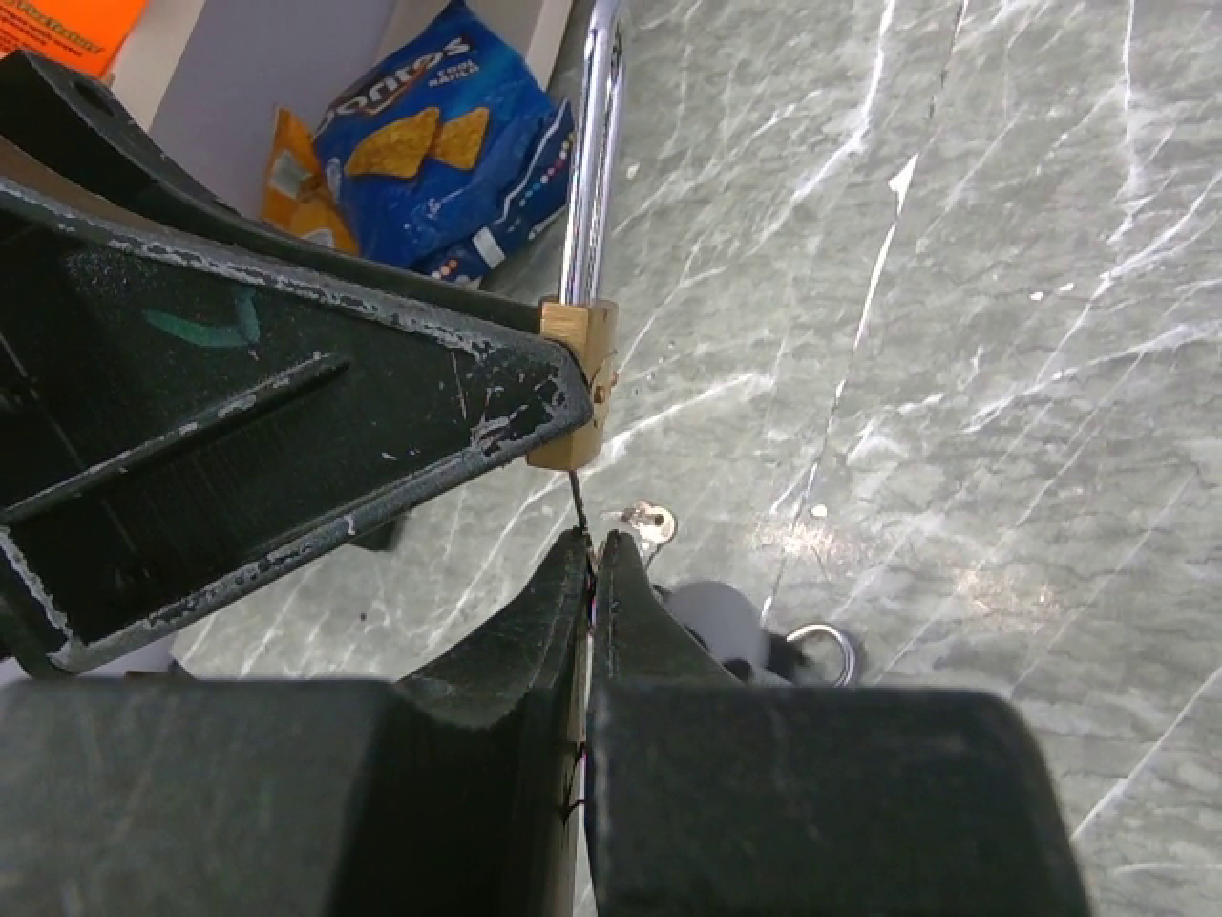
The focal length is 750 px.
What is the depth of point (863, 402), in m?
0.327
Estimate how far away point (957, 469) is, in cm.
29.4
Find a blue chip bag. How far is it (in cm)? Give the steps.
Pixel: (455, 94)
Endpoints: (346, 217), (526, 66)
Apparent span = sqrt((526 - 346)^2 + (217 - 66)^2) = 235 px
Physical span: about 15.8 cm
Distance from the camera = focal length * physical span / apparent span = 750 * 15.8 / 235 = 50.4 cm
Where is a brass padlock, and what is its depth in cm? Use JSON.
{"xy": [583, 329], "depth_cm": 11.2}
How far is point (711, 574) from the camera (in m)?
0.345
